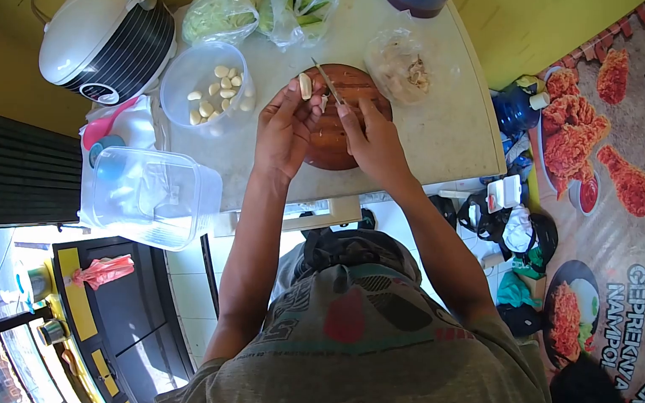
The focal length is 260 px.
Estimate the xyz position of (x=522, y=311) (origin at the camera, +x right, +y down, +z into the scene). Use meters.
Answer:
(1.224, 0.690, 1.137)

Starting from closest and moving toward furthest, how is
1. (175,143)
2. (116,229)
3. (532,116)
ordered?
(175,143), (116,229), (532,116)

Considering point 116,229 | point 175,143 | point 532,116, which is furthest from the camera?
point 532,116

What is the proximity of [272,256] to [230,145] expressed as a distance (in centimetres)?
21.2

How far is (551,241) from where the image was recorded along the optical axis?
40.92 inches

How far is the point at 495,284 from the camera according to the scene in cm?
137.1

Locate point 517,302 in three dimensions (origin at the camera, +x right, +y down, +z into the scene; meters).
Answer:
(1.178, 0.624, 1.155)

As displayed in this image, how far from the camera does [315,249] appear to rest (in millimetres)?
465

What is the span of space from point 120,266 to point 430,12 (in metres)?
1.373

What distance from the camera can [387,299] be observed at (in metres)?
0.274

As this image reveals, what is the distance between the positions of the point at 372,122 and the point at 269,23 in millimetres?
275

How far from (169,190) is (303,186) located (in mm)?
254

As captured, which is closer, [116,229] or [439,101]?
[439,101]

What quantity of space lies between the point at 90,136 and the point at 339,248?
0.613 meters

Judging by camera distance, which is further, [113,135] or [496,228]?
[496,228]

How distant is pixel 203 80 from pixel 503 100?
1477mm

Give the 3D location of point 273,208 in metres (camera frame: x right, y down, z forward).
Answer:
(-0.064, 0.009, 0.335)

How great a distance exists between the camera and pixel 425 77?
42.4 cm

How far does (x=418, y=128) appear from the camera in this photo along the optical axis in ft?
1.434

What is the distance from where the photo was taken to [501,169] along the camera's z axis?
43.7cm

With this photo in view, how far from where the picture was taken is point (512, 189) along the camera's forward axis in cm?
121.1

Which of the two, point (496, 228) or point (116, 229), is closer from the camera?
point (116, 229)

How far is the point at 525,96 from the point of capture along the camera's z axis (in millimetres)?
1005
